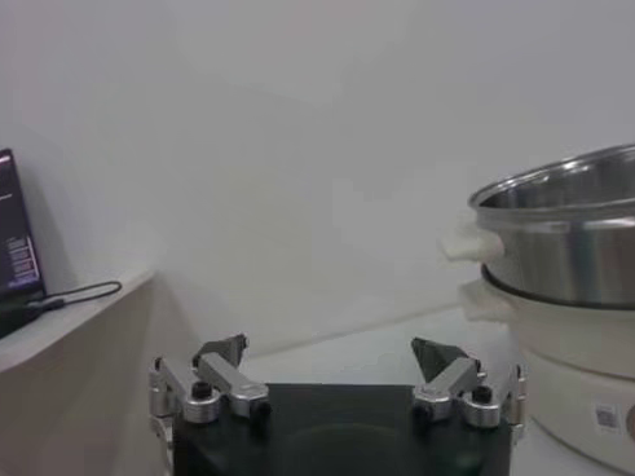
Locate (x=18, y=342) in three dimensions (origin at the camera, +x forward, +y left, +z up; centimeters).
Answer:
(45.3, 32.4, -11.3)

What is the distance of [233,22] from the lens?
2.201 ft

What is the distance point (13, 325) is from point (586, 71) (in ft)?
2.86

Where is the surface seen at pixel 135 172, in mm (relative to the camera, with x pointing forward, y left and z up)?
(717, 310, 111)

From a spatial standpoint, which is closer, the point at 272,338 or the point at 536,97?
the point at 536,97

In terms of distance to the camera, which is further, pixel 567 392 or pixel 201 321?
pixel 201 321

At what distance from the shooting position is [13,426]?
0.80 m

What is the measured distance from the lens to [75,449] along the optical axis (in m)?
0.80

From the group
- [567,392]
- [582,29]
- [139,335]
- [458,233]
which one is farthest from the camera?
[139,335]

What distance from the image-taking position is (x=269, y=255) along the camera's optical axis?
0.73 m

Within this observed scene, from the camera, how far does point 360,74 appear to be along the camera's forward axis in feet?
2.21

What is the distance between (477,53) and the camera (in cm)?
65.7

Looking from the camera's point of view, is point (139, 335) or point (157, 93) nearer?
point (157, 93)

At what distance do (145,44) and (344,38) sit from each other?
0.32 meters

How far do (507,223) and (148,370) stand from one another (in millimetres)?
685

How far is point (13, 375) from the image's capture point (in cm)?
78.0

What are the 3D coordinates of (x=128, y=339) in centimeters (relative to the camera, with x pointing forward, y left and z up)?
(76.4, 34.2, -18.4)

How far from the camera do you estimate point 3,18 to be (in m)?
0.69

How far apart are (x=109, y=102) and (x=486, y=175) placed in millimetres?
633

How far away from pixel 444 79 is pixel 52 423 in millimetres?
931

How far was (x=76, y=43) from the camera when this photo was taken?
692 mm

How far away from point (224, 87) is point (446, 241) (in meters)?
0.47

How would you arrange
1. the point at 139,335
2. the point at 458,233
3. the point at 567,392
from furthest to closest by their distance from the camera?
the point at 139,335
the point at 458,233
the point at 567,392
